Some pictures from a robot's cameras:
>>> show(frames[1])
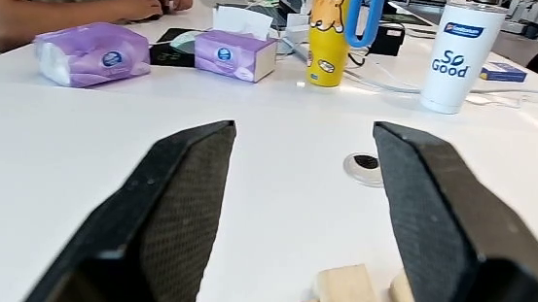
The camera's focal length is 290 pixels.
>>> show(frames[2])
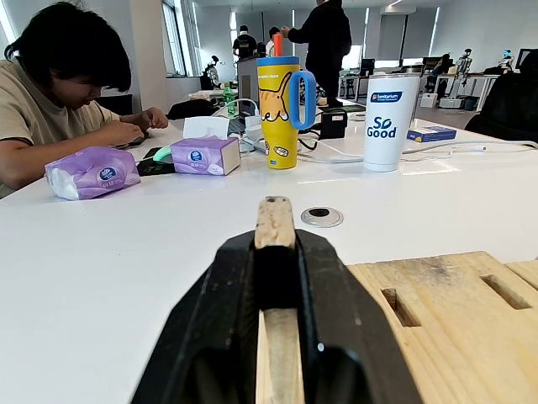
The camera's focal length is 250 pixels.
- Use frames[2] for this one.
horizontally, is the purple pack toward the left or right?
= left
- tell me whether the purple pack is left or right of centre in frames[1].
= left
